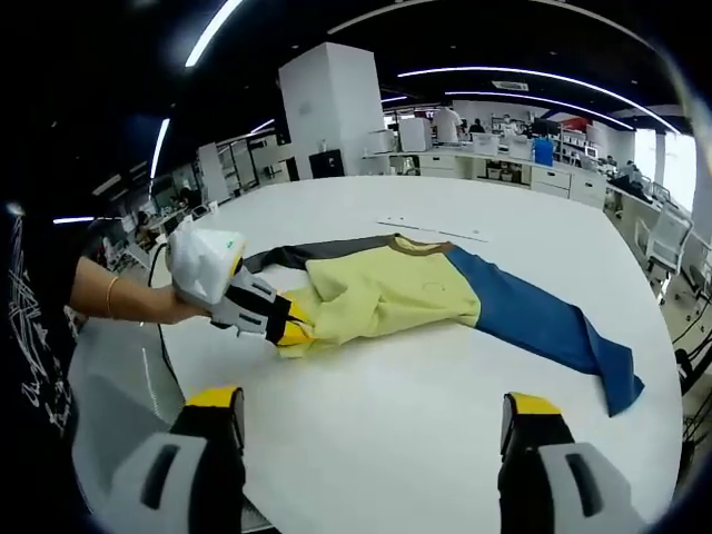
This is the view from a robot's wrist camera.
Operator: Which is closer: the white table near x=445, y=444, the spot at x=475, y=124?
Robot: The white table near x=445, y=444
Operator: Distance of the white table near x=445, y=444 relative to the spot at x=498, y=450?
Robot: About 5 cm
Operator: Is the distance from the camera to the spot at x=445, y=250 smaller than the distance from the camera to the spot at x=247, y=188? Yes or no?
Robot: Yes
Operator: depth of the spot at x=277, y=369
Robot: About 26 cm
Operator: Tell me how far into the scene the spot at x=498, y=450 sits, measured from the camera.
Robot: About 15 cm
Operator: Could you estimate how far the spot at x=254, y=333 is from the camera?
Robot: About 22 cm
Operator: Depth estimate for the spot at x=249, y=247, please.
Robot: About 62 cm
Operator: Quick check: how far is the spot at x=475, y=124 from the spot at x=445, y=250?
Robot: About 659 cm
